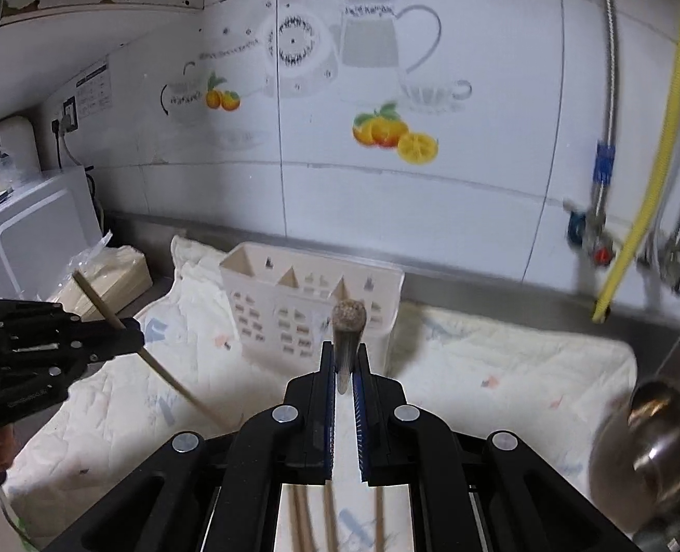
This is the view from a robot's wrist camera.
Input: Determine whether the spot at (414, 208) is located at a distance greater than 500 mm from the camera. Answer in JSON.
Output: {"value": false}
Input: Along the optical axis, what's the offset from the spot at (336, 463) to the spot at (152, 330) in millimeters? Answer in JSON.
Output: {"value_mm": 141}
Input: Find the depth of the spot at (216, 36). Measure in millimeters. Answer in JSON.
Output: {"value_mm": 323}
